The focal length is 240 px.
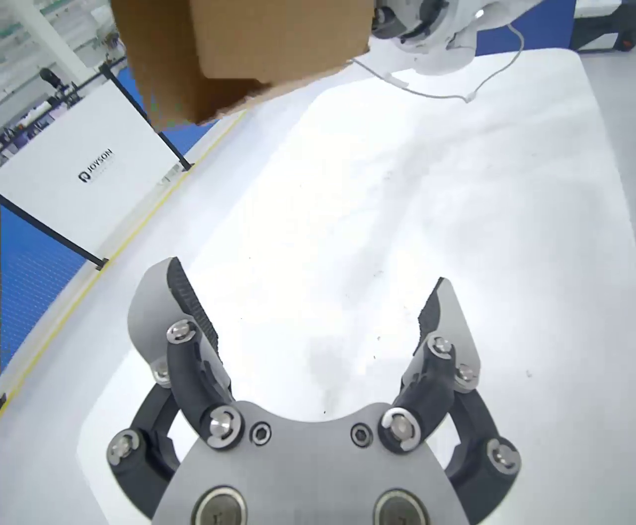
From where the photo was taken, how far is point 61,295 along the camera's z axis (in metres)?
1.90

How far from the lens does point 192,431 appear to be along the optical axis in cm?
26.5

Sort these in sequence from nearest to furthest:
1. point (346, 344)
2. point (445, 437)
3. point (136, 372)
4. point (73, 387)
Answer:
point (445, 437), point (346, 344), point (136, 372), point (73, 387)

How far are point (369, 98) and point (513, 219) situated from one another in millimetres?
467

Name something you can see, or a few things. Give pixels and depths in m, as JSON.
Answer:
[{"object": "white signboard", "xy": [84, 168], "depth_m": 1.939}]

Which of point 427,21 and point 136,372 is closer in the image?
point 427,21

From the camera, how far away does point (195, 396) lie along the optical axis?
68 mm

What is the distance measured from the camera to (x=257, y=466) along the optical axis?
5.2 cm

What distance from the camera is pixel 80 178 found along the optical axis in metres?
1.93

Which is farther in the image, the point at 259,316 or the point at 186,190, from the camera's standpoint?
the point at 186,190

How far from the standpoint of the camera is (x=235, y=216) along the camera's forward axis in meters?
0.49

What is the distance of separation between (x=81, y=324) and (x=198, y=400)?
2.40 m

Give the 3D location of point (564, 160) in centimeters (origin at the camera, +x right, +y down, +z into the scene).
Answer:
(32.5, -13.8, 27.6)

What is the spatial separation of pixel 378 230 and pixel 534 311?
0.19m

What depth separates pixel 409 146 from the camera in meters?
0.40

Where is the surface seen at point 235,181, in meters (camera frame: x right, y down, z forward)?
(-0.671, -0.789, 2.130)

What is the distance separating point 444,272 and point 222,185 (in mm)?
2246

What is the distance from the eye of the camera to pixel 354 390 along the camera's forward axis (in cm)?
23.0
